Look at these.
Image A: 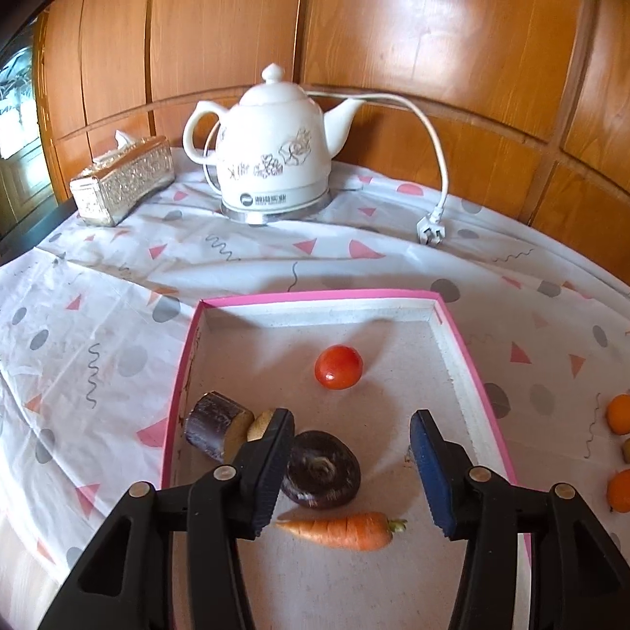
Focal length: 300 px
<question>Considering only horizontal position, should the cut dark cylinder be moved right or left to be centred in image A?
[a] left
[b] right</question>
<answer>b</answer>
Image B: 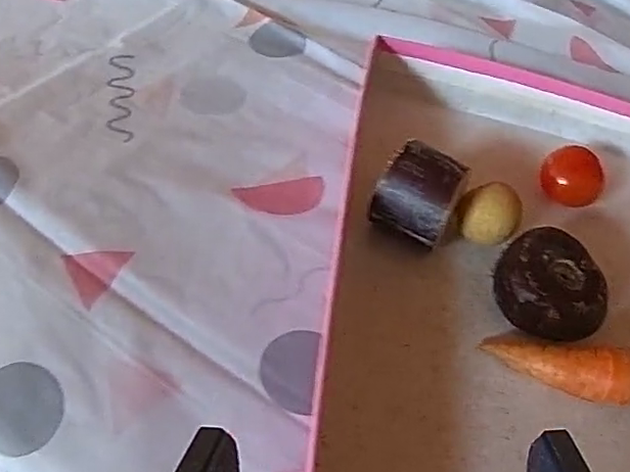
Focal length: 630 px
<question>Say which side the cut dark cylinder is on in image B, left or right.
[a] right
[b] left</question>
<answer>a</answer>
